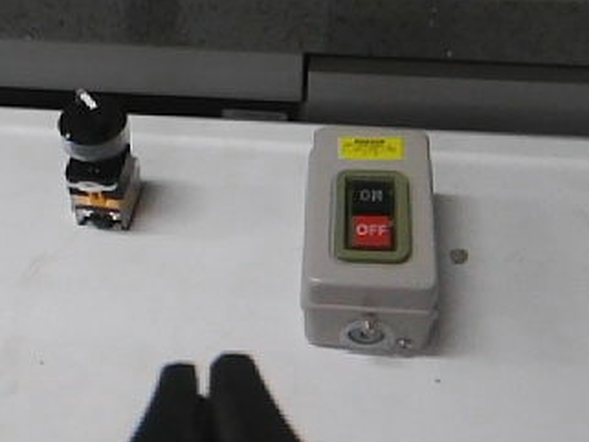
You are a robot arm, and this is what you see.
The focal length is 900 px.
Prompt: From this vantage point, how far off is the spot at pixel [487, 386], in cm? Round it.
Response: 41 centimeters

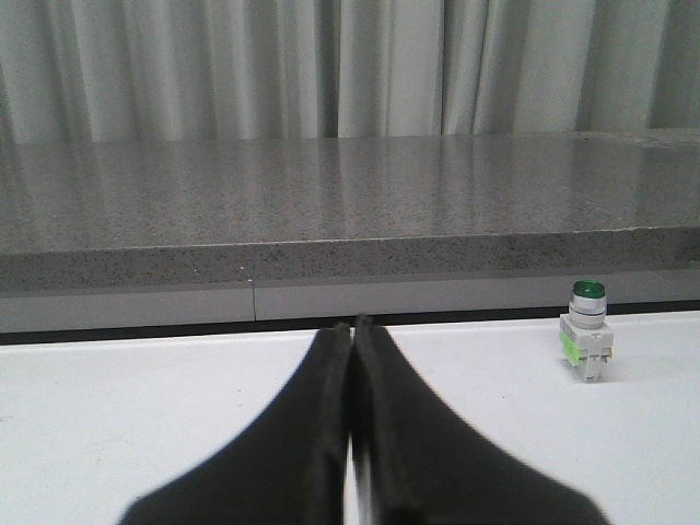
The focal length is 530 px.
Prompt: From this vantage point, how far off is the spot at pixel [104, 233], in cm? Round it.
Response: 55 centimeters

